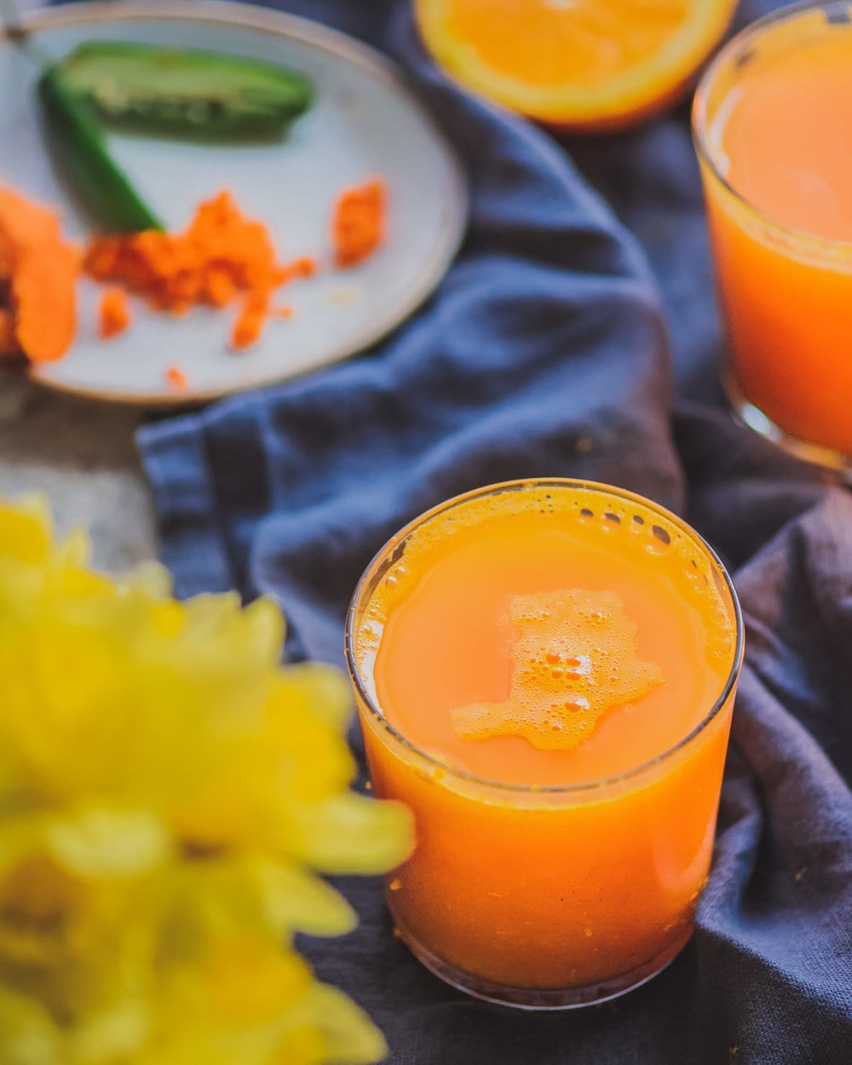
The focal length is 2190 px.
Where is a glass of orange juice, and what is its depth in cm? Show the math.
Location: (546, 735)
Opposite edges: (542, 484), (550, 1008)
Size in the image = √((550 - 542)² + (1008 - 484)²) = 524 px
Physical size ≈ 10.6 cm
Depth = focal length × physical size / size in the image = 2190 × 10.6 / 524 = 44.3 cm
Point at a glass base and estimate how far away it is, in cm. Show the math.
Location: (544, 993)
Opposite edges: (417, 959), (667, 966)
Size in the image = √((667 - 417)² + (966 - 959)²) = 250 px
Physical size ≈ 5.3 cm
Depth = focal length × physical size / size in the image = 2190 × 5.3 / 250 = 46.4 cm
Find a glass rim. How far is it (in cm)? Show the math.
Location: (542, 787)
Opposite edges: (348, 630), (744, 647)
Size in the image = √((744 - 348)² + (647 - 630)²) = 396 px
Physical size ≈ 7.7 cm
Depth = focal length × physical size / size in the image = 2190 × 7.7 / 396 = 42.6 cm
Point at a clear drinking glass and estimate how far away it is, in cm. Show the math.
Location: (550, 842)
Opposite edges: (546, 1008), (559, 480)
Size in the image = √((559 - 546)² + (1008 - 480)²) = 528 px
Physical size ≈ 10.7 cm
Depth = focal length × physical size / size in the image = 2190 × 10.7 / 528 = 44.4 cm
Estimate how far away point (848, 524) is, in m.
0.526
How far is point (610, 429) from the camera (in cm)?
55.6
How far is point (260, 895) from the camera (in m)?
0.342
